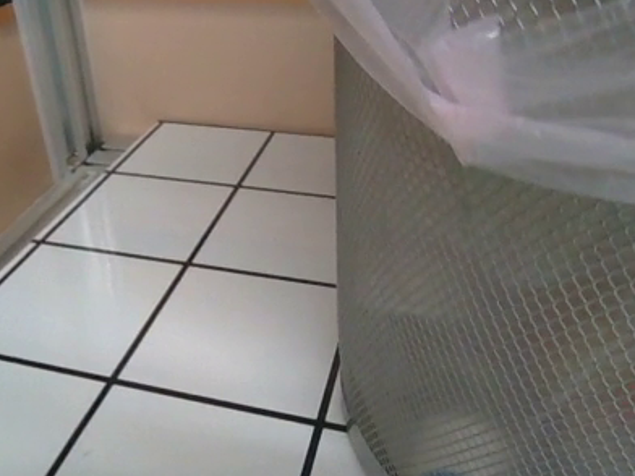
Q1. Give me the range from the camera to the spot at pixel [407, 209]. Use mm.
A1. 177 millimeters

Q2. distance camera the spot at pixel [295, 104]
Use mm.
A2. 527 millimeters

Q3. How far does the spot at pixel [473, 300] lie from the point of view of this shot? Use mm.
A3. 169 millimeters

